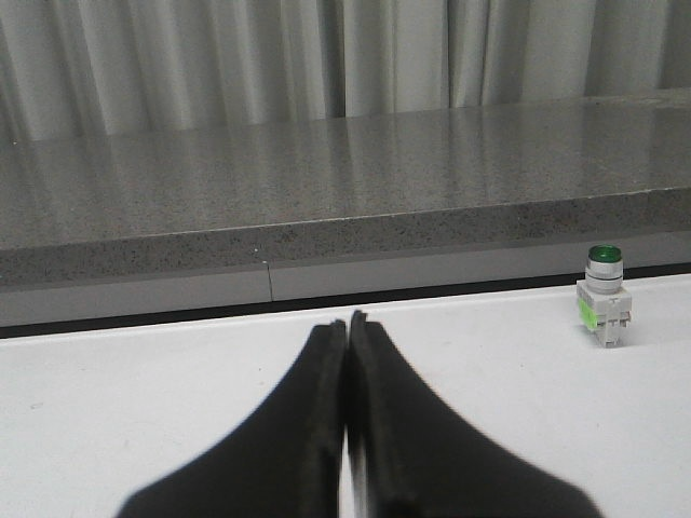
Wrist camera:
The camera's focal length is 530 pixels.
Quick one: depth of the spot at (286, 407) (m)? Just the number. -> 0.083
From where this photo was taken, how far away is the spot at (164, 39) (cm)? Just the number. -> 99.7
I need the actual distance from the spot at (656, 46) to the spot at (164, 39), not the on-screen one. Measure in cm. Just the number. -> 101.3
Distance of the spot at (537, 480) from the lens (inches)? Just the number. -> 2.5
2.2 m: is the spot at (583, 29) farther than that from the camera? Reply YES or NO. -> NO
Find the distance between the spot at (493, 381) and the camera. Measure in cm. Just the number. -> 41.5
